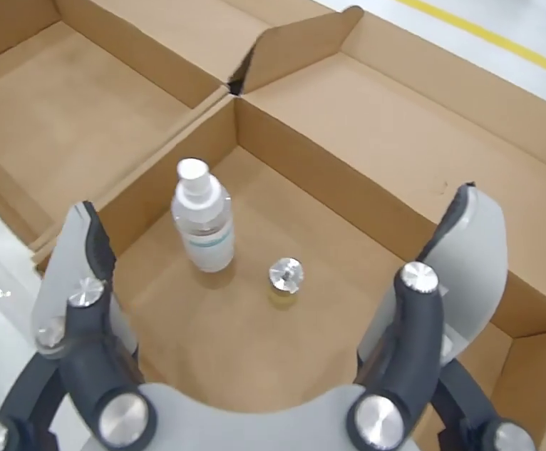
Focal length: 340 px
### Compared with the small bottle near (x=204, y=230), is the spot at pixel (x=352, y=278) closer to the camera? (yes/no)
No

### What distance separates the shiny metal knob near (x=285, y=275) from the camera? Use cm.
The camera is 25.1 centimeters from the shiny metal knob near (x=285, y=275).

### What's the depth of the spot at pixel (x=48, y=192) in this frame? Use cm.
It's roughly 32.1 centimeters from the lens.

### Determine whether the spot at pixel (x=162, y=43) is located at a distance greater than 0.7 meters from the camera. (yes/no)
No

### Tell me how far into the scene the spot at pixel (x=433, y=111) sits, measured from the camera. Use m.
Depth: 0.372 meters.

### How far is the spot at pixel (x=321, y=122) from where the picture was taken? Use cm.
I'd say 29.9 centimeters.

